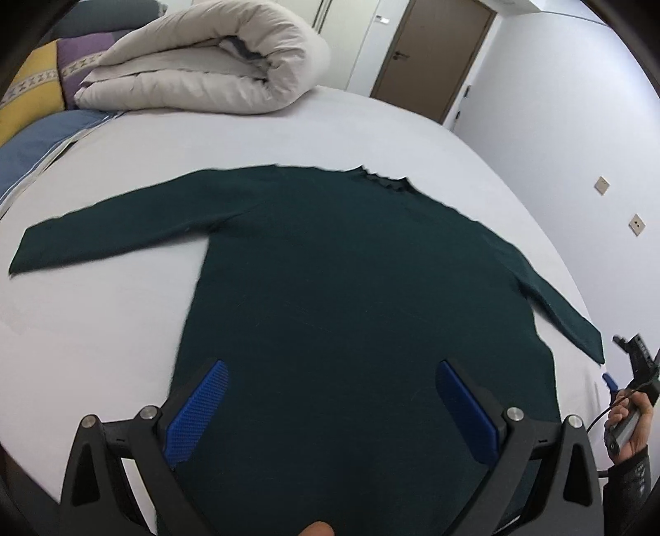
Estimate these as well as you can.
the surface at [208, 368] camera range = 99 millimeters.
camera depth of the surface at [479, 172] = 743 millimeters.
depth gap the surface at [305, 132] vs the surface at [405, 401] = 325 millimeters.
